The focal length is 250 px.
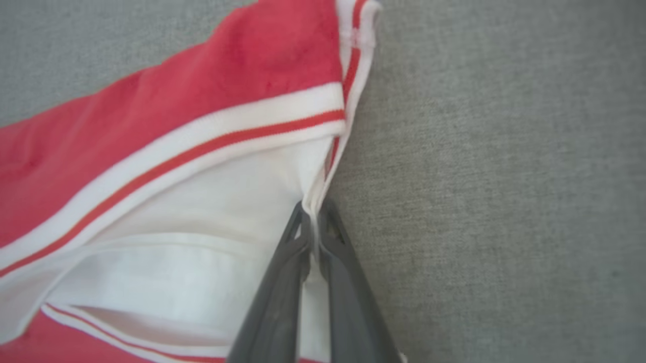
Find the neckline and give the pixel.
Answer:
(201,146)

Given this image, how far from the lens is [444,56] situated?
0.310 ft

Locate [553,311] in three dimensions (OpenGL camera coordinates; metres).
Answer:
(0.084, -0.041, -0.087)

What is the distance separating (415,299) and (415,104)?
0.248 ft

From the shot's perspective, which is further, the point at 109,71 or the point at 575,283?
the point at 109,71

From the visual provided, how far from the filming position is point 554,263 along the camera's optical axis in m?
0.087

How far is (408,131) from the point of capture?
0.314 feet

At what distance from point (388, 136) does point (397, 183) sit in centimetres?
1.9

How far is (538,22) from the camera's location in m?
0.089

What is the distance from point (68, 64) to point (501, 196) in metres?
0.228

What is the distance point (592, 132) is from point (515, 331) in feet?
0.257

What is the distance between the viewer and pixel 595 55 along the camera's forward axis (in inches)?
3.36

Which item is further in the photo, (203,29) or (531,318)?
(203,29)

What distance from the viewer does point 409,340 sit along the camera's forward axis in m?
0.096

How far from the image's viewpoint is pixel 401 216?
9.6 cm

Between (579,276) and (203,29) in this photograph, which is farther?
(203,29)

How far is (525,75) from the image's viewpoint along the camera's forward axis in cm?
8.9

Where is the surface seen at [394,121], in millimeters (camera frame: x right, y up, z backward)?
(28, 31, -97)
